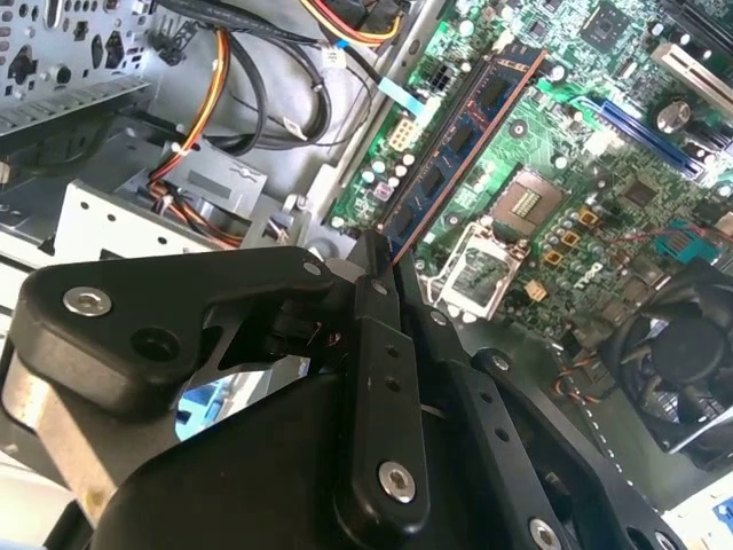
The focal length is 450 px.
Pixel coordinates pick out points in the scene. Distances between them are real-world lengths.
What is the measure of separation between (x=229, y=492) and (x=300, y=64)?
0.940 ft

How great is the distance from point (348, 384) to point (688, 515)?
0.920 ft

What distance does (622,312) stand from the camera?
0.367 metres

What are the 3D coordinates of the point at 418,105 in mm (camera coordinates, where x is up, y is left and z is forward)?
(100, -32, 270)

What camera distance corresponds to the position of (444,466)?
7.7cm

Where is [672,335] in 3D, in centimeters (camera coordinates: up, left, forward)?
(-3.8, -19.4, 28.3)

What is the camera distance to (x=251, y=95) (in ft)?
0.982

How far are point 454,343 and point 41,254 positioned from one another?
170 millimetres

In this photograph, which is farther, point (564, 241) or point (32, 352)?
point (564, 241)

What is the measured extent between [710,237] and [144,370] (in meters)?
0.370

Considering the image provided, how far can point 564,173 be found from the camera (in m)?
0.313

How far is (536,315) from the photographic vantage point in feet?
1.230

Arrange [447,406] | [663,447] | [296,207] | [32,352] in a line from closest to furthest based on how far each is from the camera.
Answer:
[32,352] → [447,406] → [663,447] → [296,207]

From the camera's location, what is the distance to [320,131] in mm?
304

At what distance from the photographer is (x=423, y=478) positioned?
0.212ft

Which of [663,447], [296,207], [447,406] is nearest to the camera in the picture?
[447,406]

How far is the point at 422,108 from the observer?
0.270m

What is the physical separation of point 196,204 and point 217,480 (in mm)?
279

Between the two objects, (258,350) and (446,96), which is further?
(446,96)

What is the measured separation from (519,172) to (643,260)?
0.415 ft

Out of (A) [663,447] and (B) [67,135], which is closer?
(B) [67,135]

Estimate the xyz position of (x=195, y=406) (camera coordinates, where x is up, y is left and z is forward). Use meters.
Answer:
(-0.062, 0.080, 0.213)

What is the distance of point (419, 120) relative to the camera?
285 millimetres
